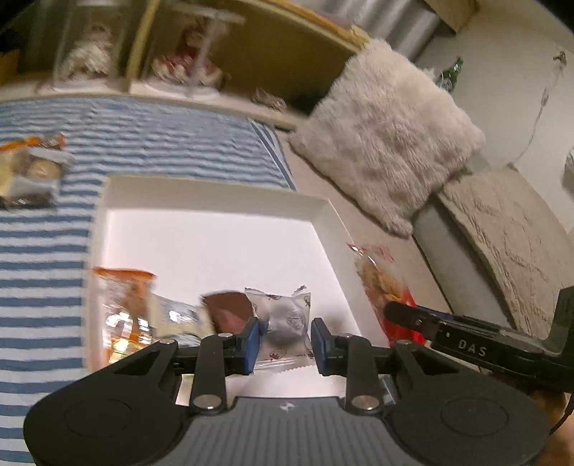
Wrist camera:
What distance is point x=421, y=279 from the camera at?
I'd estimate 55.8 centimeters.
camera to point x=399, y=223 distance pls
Roughly 58.3 centimeters from the viewpoint.
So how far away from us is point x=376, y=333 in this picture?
Looks like 33.1 centimeters.
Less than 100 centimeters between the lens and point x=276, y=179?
yes
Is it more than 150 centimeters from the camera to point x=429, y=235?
no
